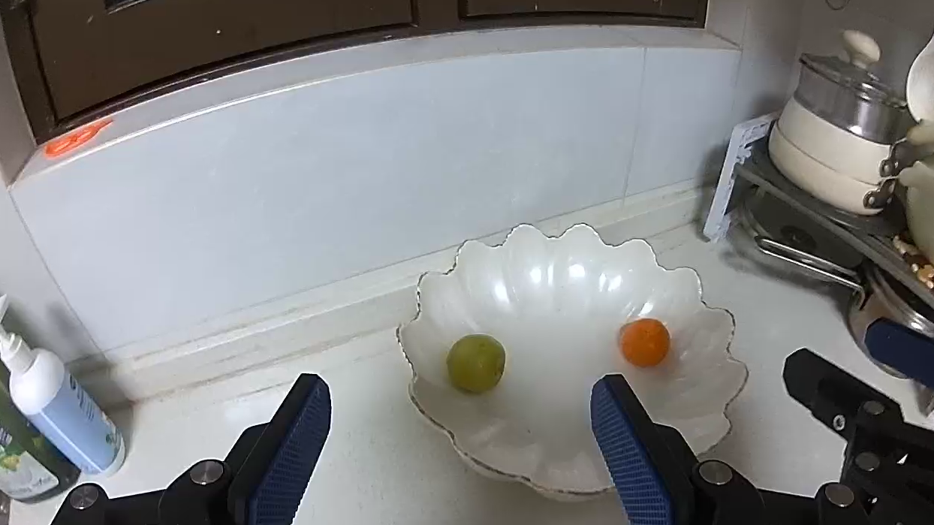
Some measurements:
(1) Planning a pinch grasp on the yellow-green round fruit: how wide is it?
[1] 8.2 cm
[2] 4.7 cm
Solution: [2] 4.7 cm
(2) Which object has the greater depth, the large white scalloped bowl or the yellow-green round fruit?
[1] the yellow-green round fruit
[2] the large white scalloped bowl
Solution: [2] the large white scalloped bowl
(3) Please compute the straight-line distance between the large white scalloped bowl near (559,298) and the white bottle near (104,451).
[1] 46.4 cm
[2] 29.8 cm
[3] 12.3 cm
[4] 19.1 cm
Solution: [1] 46.4 cm
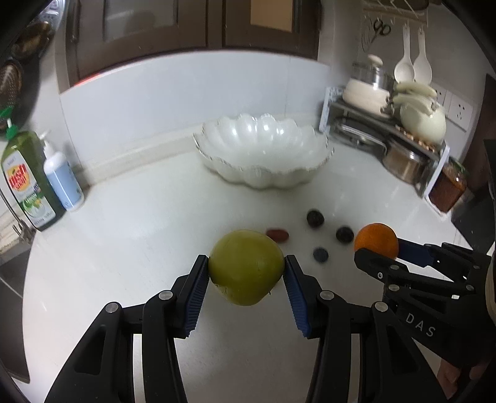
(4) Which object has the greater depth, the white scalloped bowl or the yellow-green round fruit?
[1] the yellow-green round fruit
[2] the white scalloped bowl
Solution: [2] the white scalloped bowl
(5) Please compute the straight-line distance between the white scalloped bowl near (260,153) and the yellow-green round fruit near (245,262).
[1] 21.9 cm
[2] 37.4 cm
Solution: [2] 37.4 cm
